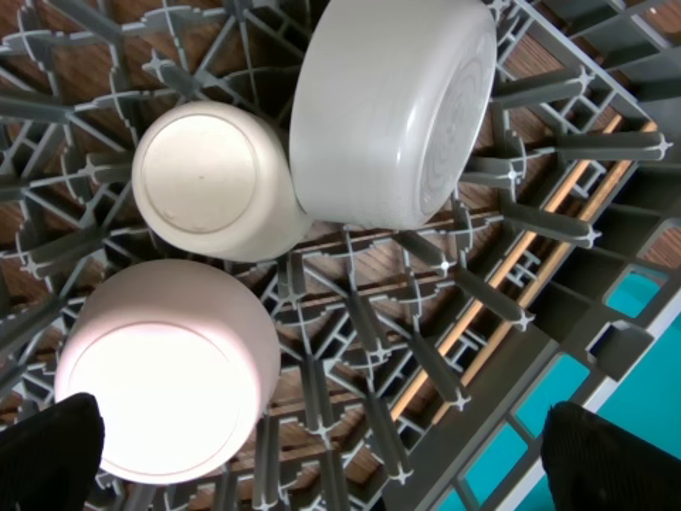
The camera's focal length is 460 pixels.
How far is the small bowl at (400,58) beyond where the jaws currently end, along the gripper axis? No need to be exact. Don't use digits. one hundred three millimetres
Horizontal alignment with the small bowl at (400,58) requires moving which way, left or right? right
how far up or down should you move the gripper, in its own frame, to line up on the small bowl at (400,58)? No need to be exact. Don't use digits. up by sixty-three millimetres
